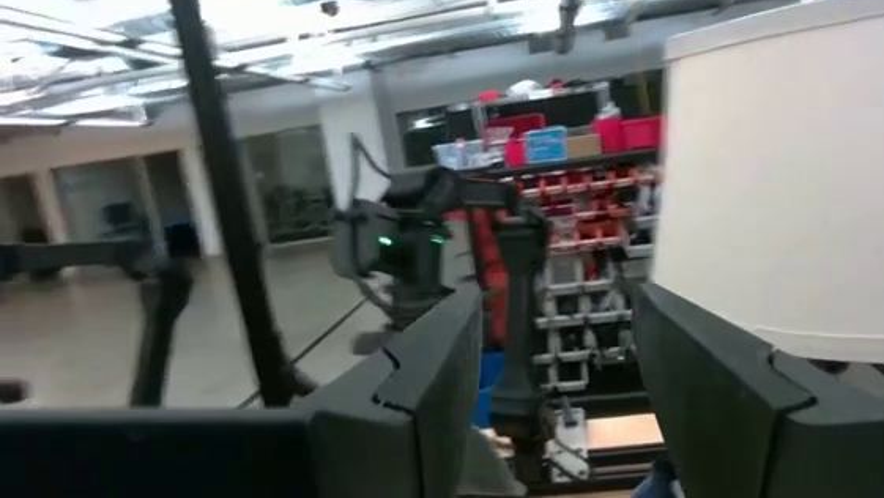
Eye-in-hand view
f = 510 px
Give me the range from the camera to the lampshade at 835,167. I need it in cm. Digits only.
28.3
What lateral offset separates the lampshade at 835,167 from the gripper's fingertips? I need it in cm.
17.5 right
